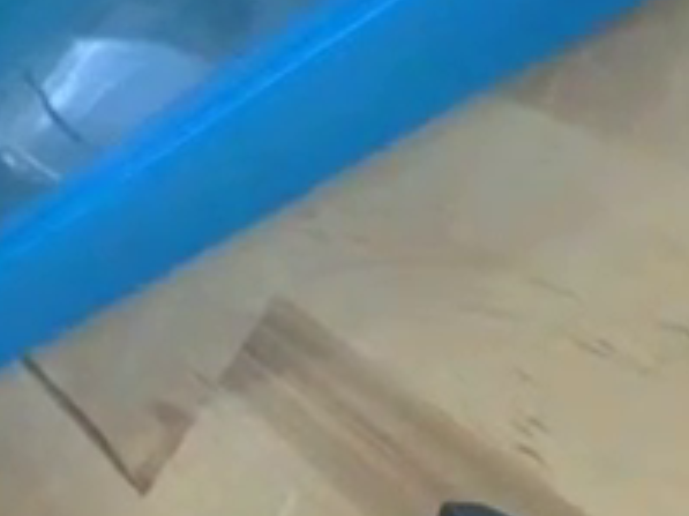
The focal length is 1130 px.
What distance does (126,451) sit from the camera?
20.2 centimetres

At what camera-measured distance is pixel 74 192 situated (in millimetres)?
174

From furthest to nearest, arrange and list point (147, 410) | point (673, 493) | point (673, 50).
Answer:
1. point (147, 410)
2. point (673, 50)
3. point (673, 493)

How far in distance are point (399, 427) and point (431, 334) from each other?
0.048 ft

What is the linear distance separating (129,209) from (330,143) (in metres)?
0.03

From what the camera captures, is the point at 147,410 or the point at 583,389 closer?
the point at 583,389

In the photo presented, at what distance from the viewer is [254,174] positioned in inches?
6.99

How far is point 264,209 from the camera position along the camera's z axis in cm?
18.9

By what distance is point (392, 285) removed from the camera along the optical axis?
182 mm

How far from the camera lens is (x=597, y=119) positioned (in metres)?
0.17

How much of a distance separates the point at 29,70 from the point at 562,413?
161mm

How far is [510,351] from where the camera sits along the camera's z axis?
0.542 feet

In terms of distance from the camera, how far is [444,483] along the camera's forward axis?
0.16m

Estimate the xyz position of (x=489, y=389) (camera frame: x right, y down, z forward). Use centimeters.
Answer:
(2.0, 1.9, 16.5)

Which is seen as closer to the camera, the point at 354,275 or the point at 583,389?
the point at 583,389

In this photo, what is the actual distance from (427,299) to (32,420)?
0.295 feet

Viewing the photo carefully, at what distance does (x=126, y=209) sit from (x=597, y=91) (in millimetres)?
70

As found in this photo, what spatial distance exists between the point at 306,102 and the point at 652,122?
47mm

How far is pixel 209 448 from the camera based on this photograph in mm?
191

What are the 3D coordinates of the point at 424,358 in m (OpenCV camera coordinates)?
(0.011, 0.015, 0.173)

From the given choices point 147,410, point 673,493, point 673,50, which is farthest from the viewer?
point 147,410

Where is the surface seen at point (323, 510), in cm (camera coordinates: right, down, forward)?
(-0.3, 3.8, 17.3)
